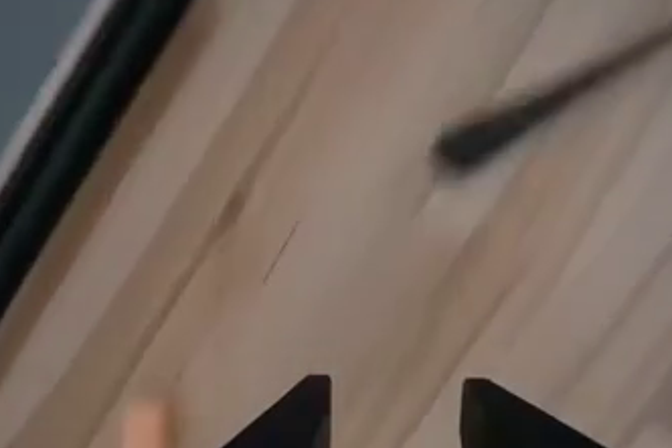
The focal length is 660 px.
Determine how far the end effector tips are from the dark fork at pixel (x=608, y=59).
8.0 in
